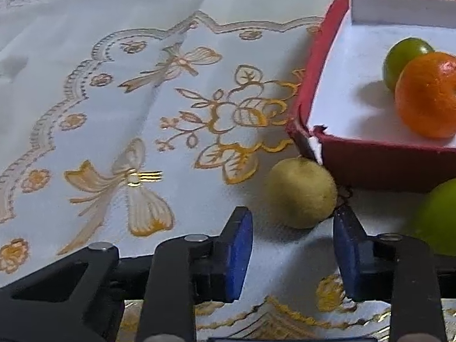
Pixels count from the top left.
Input: If we cropped this photo down to only its left half, would the part of the embroidered cream cloth at column 117, row 105 still be in it? Format: JSON
Output: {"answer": "yes"}
Input: Suppose I mirror this picture across its horizontal axis. Would the embroidered cream cloth at column 117, row 105 then appear on the right or left? Format: JSON
Output: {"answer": "left"}
Input: After a left-right mirror of this image, would the yellow fruit at column 301, row 192 sit in the right or left half? Format: JSON
Output: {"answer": "left"}
